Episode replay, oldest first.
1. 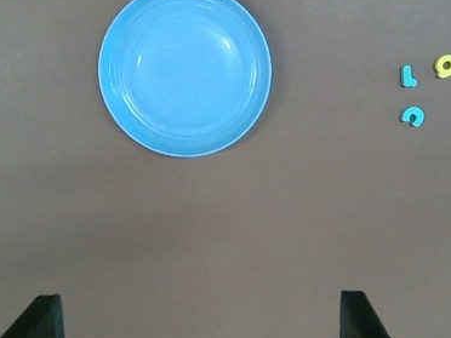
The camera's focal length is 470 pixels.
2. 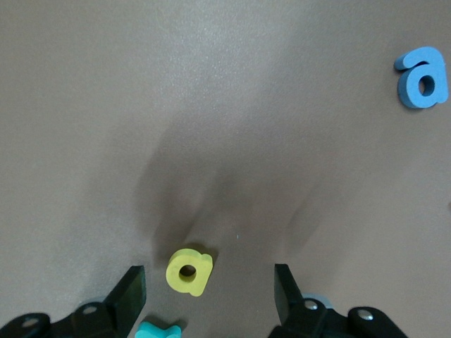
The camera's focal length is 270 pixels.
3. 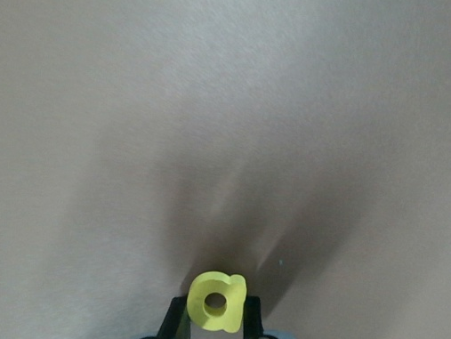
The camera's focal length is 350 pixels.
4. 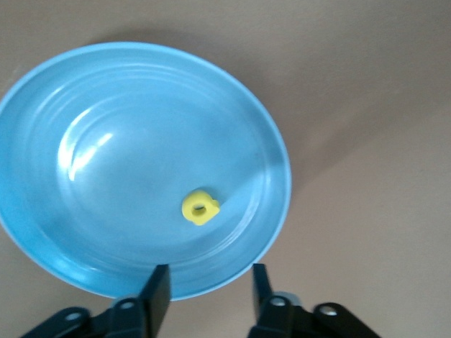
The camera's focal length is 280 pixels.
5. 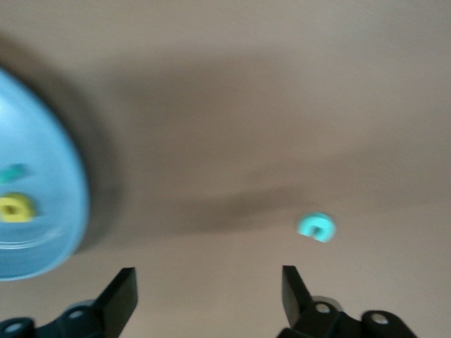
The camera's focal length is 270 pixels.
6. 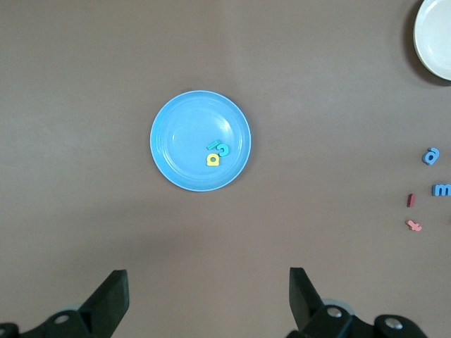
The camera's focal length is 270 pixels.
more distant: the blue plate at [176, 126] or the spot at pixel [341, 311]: blue plate at [176, 126]
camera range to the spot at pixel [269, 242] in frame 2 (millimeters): 167
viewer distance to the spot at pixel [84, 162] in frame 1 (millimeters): 578
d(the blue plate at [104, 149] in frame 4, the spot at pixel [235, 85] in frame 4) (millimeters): 98
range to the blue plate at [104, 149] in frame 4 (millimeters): 190
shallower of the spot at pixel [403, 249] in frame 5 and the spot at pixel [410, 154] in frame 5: spot at pixel [410, 154] in frame 5
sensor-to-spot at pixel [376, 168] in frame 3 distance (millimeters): 150
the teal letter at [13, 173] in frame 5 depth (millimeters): 206
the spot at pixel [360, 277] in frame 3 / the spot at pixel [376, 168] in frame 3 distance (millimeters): 51
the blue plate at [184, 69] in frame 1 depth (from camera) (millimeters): 543
